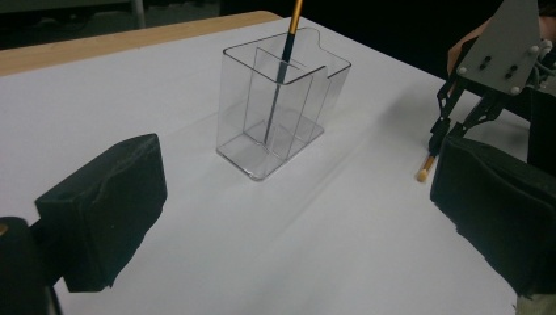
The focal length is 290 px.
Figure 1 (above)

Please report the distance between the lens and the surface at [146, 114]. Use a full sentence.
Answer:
The distance between the lens and the surface at [146, 114] is 304 mm.
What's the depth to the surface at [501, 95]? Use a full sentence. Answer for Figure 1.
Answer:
The distance between the lens and the surface at [501, 95] is 299 mm.
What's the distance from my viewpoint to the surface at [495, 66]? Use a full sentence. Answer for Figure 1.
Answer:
Measured from the camera, the surface at [495, 66] is 280 mm away.
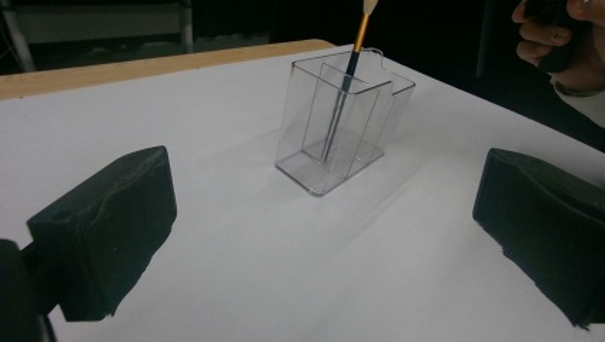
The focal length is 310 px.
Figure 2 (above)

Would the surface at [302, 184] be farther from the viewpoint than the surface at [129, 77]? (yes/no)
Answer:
No
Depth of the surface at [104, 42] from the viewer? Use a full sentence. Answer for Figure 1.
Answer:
The surface at [104, 42] lies at roughly 432 mm from the camera.
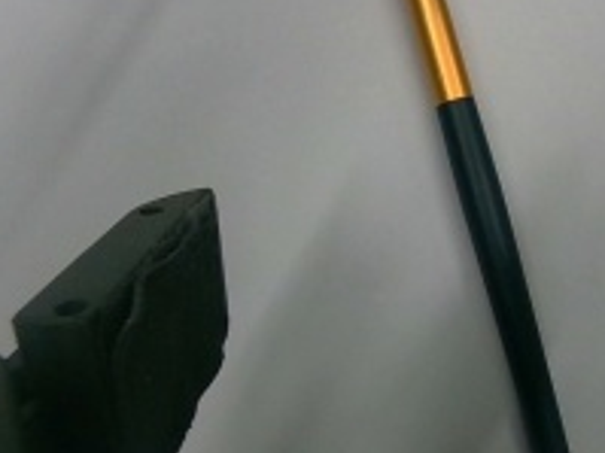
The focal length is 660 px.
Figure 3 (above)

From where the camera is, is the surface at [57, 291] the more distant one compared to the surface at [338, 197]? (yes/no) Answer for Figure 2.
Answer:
No
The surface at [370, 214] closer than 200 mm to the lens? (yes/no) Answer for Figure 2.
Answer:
No
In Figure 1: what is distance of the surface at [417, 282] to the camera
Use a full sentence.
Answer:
From the look of it, the surface at [417, 282] is 221 mm from the camera.
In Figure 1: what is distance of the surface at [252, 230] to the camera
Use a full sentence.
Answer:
The camera is separated from the surface at [252, 230] by 227 mm.
